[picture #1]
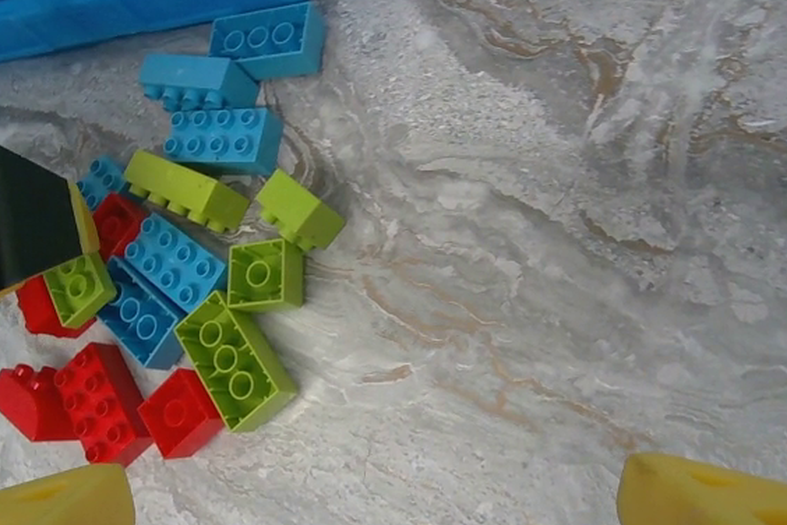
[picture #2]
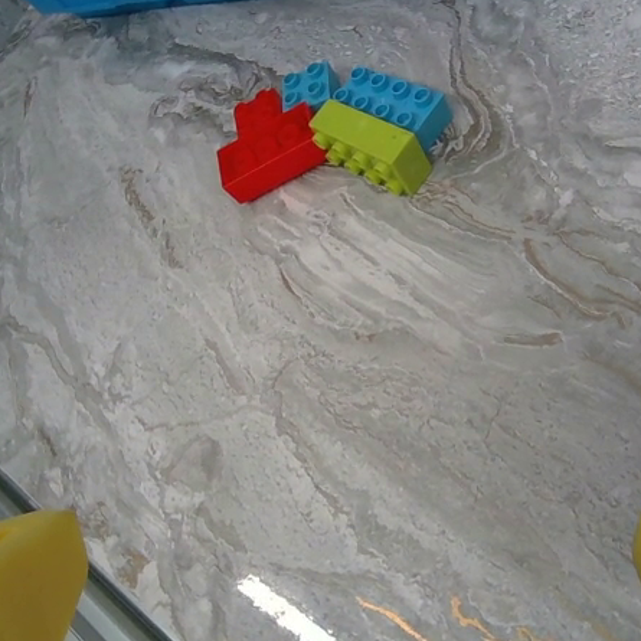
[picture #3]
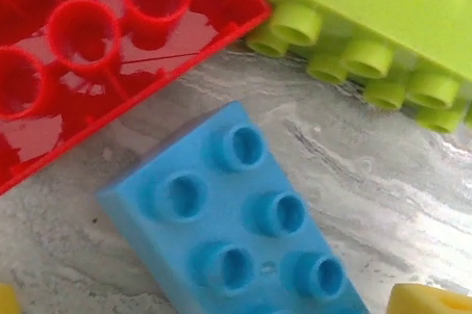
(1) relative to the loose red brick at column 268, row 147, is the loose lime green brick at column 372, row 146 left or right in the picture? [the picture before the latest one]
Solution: right
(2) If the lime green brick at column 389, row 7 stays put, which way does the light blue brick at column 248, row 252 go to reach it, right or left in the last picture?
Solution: right
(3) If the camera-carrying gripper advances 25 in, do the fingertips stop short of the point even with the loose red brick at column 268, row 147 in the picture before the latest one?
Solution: no
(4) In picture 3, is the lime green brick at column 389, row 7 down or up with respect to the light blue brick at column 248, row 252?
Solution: up
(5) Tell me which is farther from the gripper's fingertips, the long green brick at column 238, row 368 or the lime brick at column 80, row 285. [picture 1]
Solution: the lime brick
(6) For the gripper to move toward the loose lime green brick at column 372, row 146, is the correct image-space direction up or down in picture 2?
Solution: up
